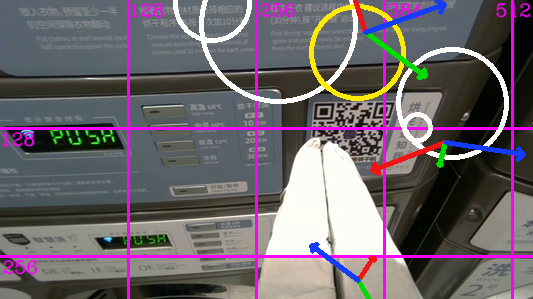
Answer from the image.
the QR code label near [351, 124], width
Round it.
That'd be about 10 cm.
